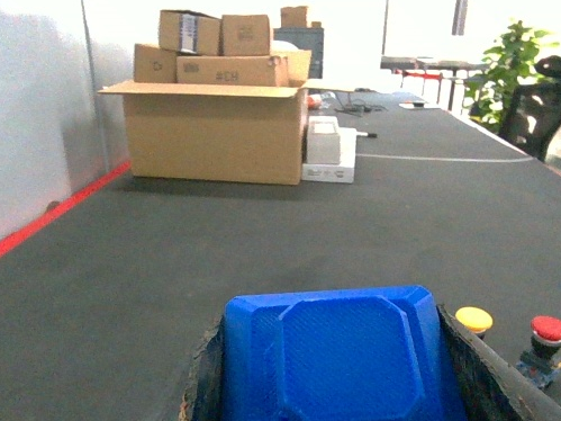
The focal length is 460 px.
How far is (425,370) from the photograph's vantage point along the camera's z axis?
0.08 metres

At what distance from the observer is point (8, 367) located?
1.784 feet

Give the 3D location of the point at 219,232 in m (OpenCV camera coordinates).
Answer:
(-0.122, 0.045, 0.917)

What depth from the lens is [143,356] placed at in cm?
56.6

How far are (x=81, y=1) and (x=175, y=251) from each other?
0.71 metres

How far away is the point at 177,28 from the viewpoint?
116.8cm

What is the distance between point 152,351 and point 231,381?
53.5 cm

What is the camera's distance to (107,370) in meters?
0.54

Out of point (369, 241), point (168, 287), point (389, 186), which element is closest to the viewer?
point (168, 287)

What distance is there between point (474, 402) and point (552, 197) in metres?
1.28

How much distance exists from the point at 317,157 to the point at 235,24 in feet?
1.28

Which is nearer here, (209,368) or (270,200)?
(209,368)

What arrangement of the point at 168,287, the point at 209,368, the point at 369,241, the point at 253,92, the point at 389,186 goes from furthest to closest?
the point at 389,186, the point at 253,92, the point at 369,241, the point at 168,287, the point at 209,368

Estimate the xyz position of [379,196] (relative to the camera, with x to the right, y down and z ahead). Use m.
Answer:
(0.246, -0.034, 1.134)

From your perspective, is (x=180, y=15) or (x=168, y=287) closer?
(x=168, y=287)

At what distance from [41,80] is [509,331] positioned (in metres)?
1.02

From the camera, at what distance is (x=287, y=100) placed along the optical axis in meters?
1.12

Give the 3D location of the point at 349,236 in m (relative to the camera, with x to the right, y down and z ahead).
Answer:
(0.136, 0.053, 0.905)

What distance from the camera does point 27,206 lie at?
3.168 ft

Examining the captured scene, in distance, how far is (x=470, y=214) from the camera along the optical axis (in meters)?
1.03

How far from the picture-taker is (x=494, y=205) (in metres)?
1.09

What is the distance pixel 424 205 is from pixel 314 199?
0.26m

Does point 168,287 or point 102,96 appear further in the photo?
point 102,96
